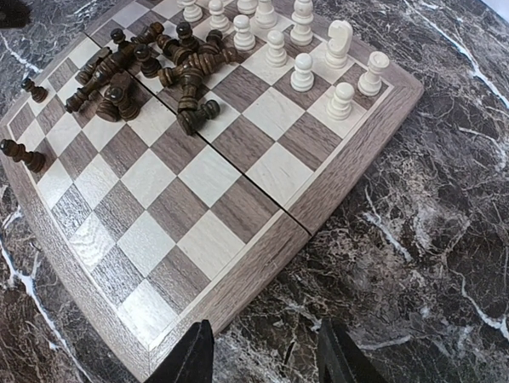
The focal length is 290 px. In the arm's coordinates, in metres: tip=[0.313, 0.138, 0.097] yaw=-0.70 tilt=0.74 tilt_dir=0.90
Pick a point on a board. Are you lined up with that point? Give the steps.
Board: pixel (163, 225)
Spot straight below the gripper: (270, 307)
Offset right in the picture: about -0.063 m
Offset up in the picture: about 0.050 m
Picture right, in the arm's axes = (cos(yaw), sin(yaw)) = (cos(-0.70), sin(-0.70)) = (0.765, -0.644)
Picture up, in the arm's axes = (-sin(yaw), cos(yaw)) = (0.644, 0.765)
Move = offset right * picture right + offset up * picture up = -0.063 * (0.765, -0.644) + 0.050 * (0.644, 0.765) = (-0.016, 0.079) m
Target = tip + move = (0.313, 0.138) + (-0.016, 0.079) = (0.297, 0.217) m
Distance to move = sqrt((-0.016)^2 + 0.079^2) = 0.081 m
Lined up (within 0.02 m)? 0.081 >= 0.02, so no
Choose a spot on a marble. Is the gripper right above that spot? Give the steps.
Marble: pixel (426, 259)
Spot straight below the gripper: (270, 307)
Offset right in the picture: about 0.111 m
Offset up in the picture: about 0.025 m
Picture right, in the arm's axes = (cos(yaw), sin(yaw)) = (cos(-0.70), sin(-0.70)) = (0.765, -0.644)
Picture up, in the arm's axes = (-sin(yaw), cos(yaw)) = (0.644, 0.765)
Move = offset right * picture right + offset up * picture up = 0.111 * (0.765, -0.644) + 0.025 * (0.644, 0.765) = (0.101, -0.052) m
Target = tip + move = (0.313, 0.138) + (0.101, -0.052) = (0.414, 0.086) m
Distance to move = sqrt(0.101^2 + (-0.052)^2) = 0.114 m
Lined up (within 0.02 m)? 0.114 >= 0.02, so no
